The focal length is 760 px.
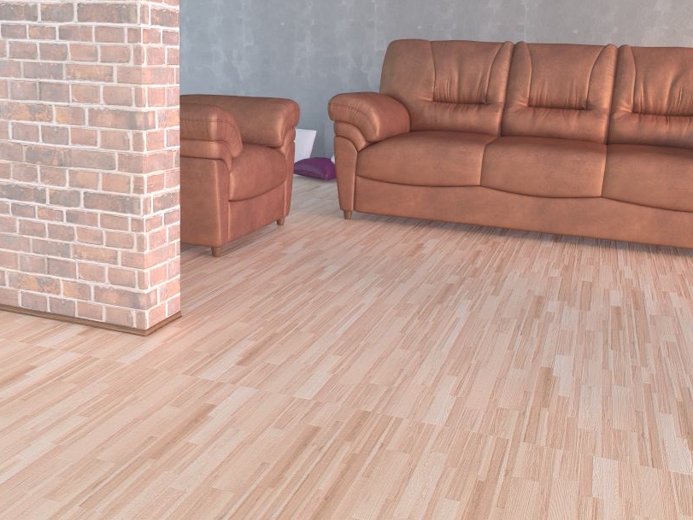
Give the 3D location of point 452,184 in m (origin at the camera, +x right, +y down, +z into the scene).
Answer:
(0.52, -0.37, 3.77)

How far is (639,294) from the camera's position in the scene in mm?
2926

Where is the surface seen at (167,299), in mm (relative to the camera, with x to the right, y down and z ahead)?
(-551, 121, 2319)

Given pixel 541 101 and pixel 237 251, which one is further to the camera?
pixel 541 101

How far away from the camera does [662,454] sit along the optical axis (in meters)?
1.70

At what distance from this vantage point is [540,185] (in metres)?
3.62

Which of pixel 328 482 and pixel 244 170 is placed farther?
pixel 244 170

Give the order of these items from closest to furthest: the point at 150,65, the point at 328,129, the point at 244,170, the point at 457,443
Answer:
1. the point at 457,443
2. the point at 150,65
3. the point at 244,170
4. the point at 328,129

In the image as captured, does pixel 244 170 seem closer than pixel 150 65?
No

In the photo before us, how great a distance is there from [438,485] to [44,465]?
0.79 meters

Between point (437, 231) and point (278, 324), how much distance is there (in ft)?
5.36

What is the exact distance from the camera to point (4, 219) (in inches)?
90.2

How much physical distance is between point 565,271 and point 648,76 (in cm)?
150

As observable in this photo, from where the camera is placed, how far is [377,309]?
8.47 ft

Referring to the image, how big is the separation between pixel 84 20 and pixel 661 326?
6.69 ft

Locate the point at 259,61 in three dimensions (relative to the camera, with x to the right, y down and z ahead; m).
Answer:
(-0.67, -1.52, 5.78)

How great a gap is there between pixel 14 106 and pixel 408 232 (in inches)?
81.5

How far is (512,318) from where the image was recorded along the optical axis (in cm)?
257

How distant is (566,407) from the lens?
6.27ft

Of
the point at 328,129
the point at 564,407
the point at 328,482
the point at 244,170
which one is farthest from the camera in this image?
the point at 328,129

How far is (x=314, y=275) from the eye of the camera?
9.66 feet

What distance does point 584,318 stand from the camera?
2.61 metres

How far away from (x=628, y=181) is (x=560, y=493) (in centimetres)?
231
